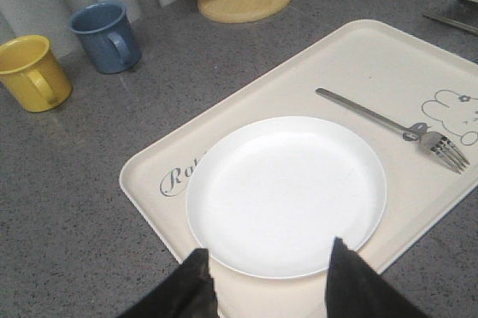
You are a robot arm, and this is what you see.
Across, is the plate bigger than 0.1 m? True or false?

True.

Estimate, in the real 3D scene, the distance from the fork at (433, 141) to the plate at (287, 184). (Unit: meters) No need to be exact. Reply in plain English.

The distance of the fork at (433, 141) from the plate at (287, 184) is about 0.15 m.

